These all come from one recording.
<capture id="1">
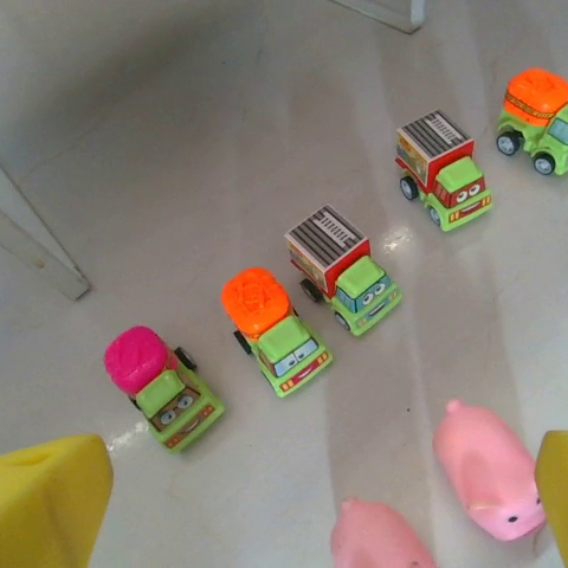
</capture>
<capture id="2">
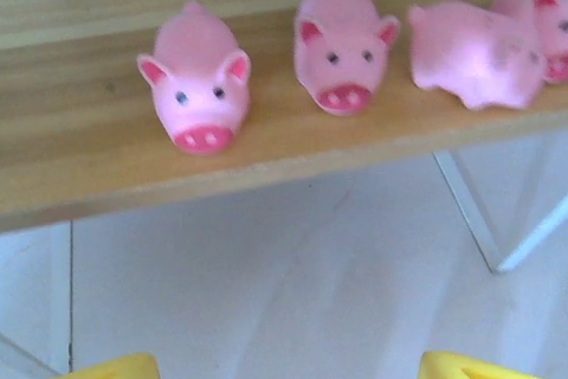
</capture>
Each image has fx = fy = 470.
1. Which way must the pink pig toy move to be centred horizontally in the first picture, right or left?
left
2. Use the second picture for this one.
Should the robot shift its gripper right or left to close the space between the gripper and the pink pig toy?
left
